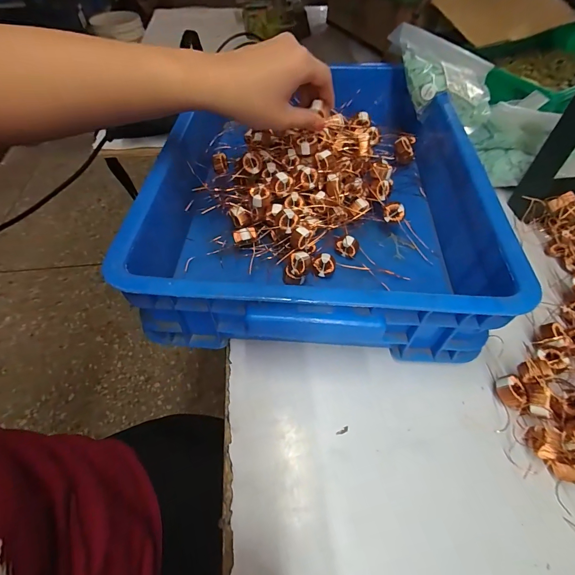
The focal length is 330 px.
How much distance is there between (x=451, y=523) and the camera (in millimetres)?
238

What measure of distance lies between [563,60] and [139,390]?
4.413ft

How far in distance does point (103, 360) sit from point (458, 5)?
1.289m

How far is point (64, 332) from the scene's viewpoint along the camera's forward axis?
1.138m

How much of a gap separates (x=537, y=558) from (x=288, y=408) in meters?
0.199

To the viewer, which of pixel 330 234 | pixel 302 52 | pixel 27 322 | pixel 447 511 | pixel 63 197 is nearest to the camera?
pixel 447 511

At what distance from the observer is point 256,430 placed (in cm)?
27.4

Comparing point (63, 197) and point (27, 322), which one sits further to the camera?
point (63, 197)

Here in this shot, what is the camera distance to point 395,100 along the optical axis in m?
0.512

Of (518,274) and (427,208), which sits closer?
(518,274)

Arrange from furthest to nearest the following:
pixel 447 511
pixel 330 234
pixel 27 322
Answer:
pixel 27 322
pixel 330 234
pixel 447 511

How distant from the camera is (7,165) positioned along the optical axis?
168.8 cm

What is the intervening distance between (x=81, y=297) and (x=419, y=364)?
1.280 metres

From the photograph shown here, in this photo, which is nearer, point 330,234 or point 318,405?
point 318,405

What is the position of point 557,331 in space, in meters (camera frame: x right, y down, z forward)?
(0.247, 0.040, 0.301)

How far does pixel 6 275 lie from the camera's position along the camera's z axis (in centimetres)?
130.1

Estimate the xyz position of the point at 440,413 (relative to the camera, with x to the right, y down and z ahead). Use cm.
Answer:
(13.2, 10.8, 28.4)

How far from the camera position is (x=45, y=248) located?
54.40 inches

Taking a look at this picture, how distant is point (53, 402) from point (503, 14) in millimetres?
1484

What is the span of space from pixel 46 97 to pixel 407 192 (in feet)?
1.300

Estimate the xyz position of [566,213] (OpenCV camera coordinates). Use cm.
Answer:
(31.5, -8.4, 37.1)

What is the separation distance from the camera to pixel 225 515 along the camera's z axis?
241mm

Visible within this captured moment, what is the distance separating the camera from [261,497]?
0.246m
